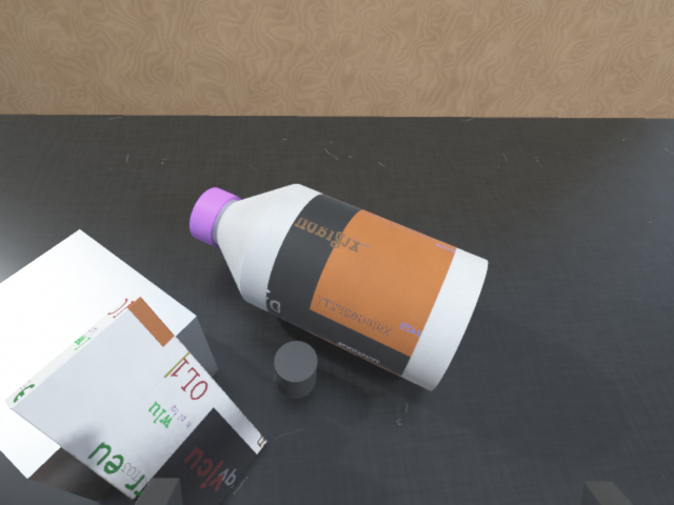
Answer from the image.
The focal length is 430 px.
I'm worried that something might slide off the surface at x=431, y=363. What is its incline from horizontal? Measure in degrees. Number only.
68

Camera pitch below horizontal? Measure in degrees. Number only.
53

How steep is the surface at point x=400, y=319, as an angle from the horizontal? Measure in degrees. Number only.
46

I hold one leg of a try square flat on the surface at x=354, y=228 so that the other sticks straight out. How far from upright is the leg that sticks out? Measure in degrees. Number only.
5

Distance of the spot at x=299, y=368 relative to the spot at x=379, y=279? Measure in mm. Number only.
57

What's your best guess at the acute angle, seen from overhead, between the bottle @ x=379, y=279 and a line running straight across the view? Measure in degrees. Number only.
26

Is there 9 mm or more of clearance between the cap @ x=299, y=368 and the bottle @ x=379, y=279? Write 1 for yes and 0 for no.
0

